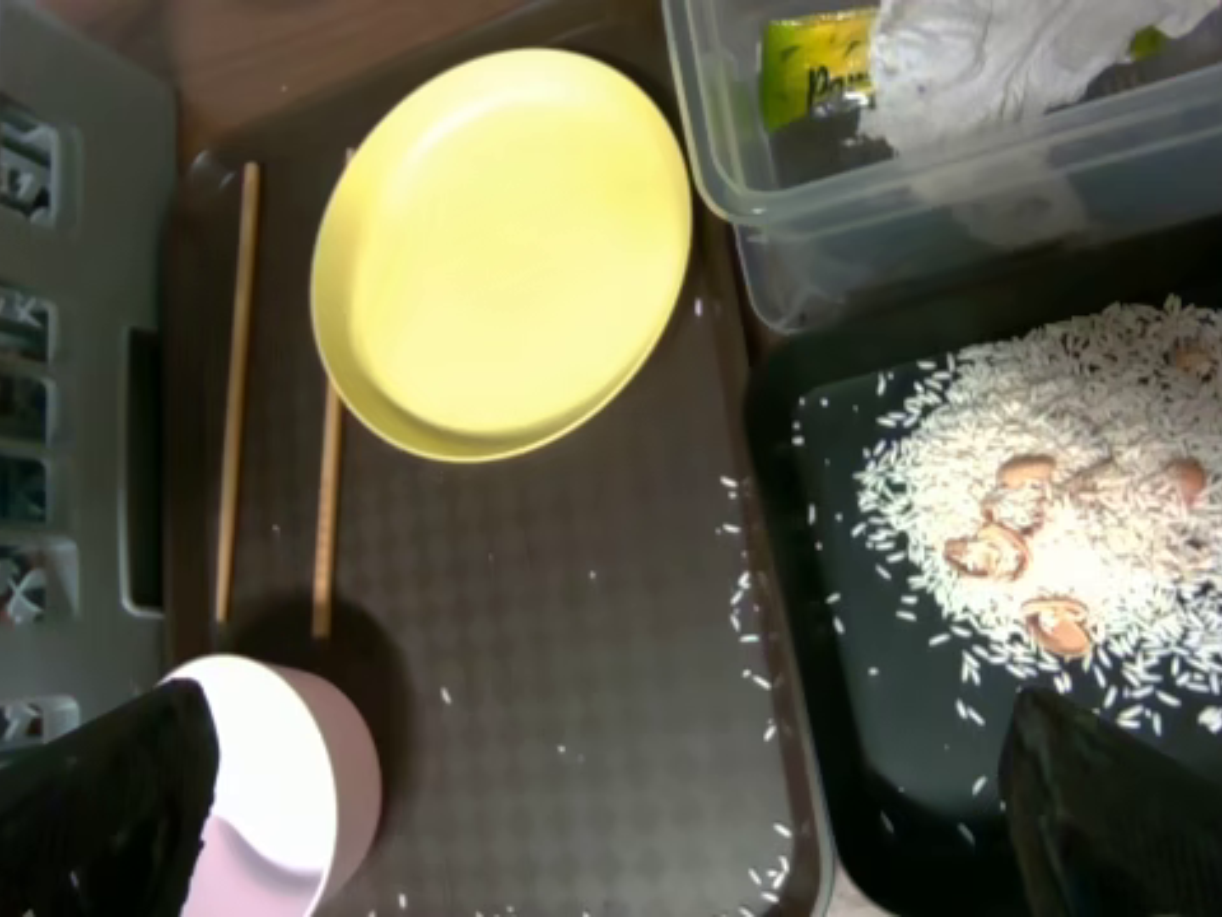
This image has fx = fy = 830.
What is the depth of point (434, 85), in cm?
38.2
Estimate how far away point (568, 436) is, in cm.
34.9
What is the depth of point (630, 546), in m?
0.333
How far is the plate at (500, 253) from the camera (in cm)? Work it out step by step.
Actual size ≈ 18.6 cm
Edges: (405, 447), (597, 62)
Apparent size = √((597 - 405)² + (447 - 62)²) = 430 px
Depth = focal length × actual size / apparent size = 830 × 18.6 / 430 = 35.9 cm
